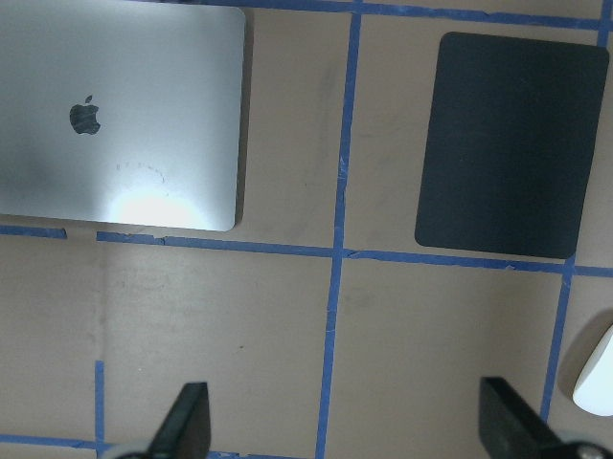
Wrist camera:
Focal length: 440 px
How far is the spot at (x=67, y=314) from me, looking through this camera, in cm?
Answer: 47.1 cm.
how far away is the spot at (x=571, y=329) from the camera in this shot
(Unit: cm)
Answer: 46.6 cm.
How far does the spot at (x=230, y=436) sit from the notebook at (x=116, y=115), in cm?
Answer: 36.2 cm.
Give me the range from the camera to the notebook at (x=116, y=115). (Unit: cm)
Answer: 43.6 cm.
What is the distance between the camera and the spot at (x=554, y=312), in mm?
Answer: 464 mm.
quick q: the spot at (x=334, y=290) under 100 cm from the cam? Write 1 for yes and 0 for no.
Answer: 1
